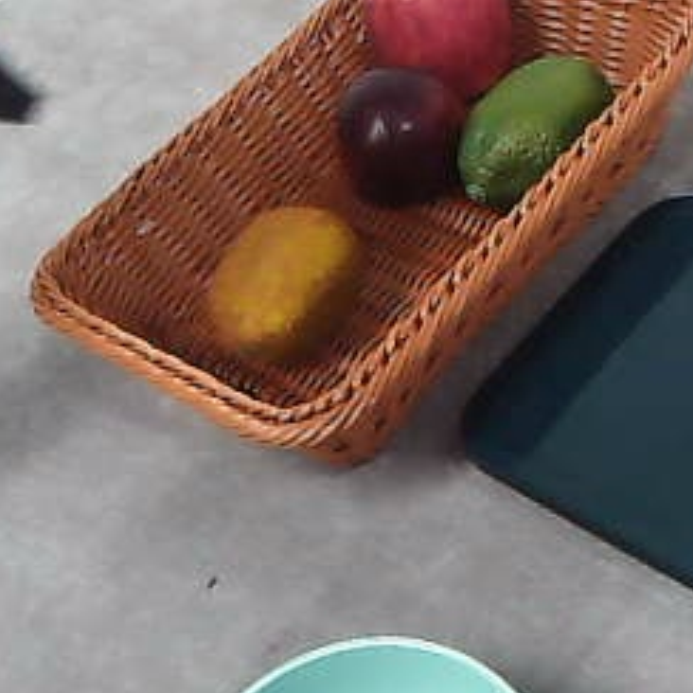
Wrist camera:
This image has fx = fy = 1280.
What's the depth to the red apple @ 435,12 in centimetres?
59.2
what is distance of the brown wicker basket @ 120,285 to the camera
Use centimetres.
58.7
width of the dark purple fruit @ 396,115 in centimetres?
5.2
